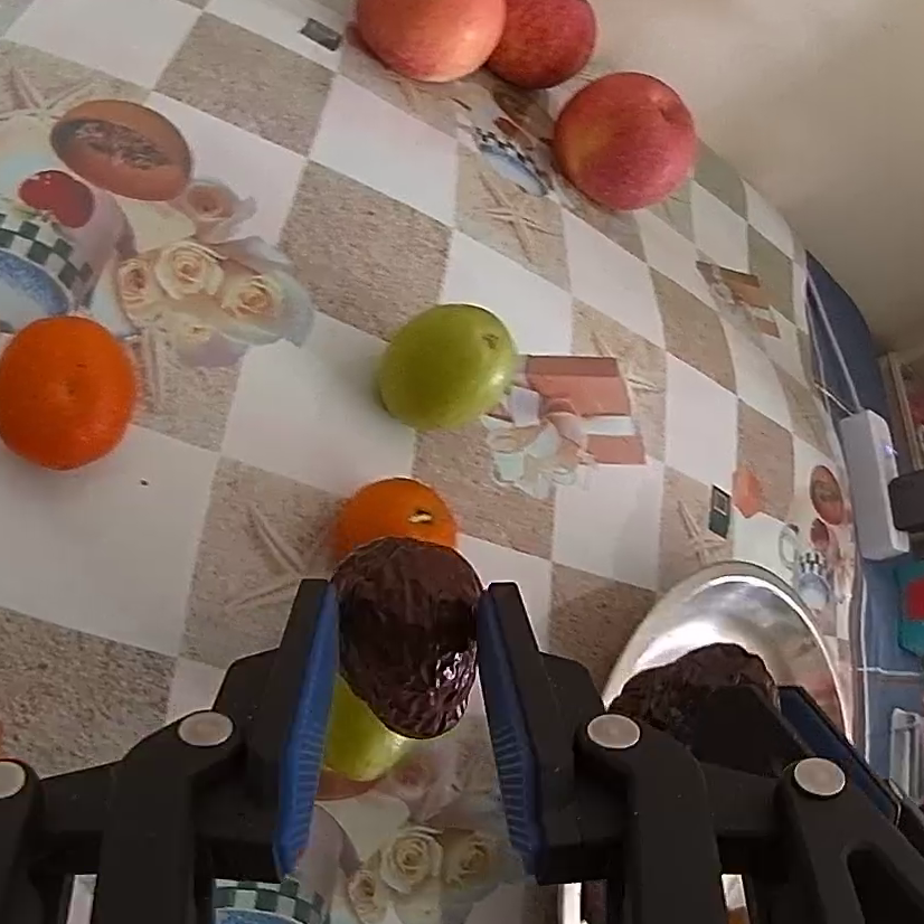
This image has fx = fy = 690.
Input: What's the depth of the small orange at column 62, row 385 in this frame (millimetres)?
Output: 152 mm
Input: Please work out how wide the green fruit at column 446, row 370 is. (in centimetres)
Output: 4.6 cm
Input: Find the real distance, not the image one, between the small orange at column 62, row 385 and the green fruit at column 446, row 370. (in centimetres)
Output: 11.1 cm
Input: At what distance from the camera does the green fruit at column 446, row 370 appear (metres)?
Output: 0.207 m
